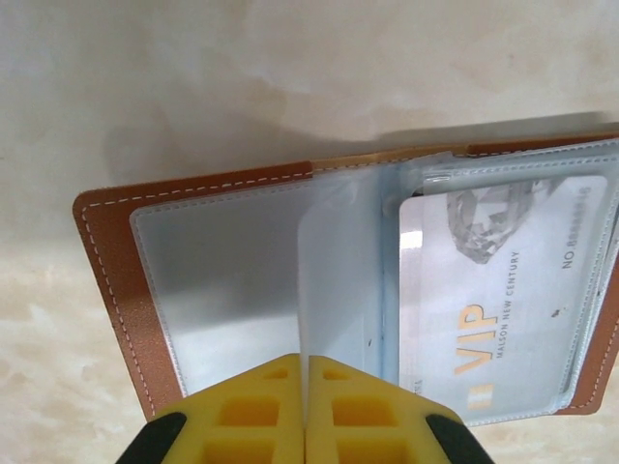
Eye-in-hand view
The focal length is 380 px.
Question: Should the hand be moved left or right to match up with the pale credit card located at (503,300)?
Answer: Right, no doubt.

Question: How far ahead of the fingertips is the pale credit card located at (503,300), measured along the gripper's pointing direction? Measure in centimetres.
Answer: Estimated 2.1 cm.

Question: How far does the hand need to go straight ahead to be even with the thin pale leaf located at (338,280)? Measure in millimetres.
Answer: 24 mm forward.

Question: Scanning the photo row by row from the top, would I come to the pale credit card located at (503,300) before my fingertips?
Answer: Yes.

